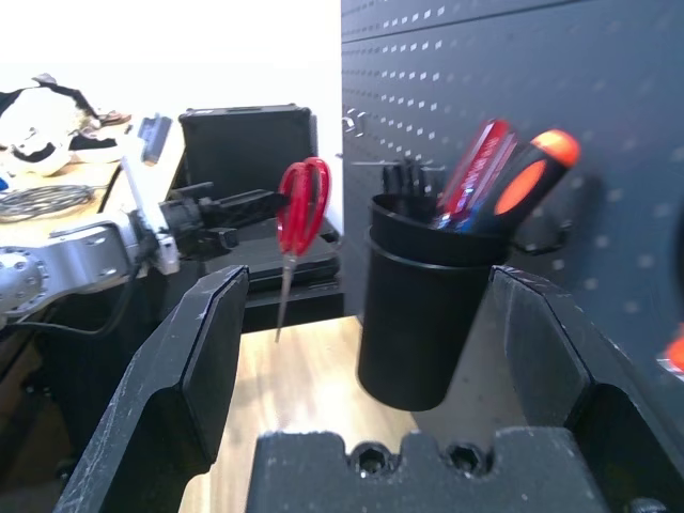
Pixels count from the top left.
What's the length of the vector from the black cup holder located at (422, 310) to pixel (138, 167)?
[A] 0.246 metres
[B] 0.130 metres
[A] 0.246 metres

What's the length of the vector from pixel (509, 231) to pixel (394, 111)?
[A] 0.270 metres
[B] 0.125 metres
[A] 0.270 metres

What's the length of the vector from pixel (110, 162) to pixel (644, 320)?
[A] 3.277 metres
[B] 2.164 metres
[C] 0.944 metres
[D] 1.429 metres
[D] 1.429 metres

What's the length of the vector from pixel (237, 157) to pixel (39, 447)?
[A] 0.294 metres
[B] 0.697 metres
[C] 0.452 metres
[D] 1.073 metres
[D] 1.073 metres

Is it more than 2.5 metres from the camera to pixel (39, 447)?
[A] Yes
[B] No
[B] No

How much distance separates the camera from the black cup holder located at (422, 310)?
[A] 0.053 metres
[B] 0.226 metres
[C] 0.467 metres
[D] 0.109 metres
[B] 0.226 metres

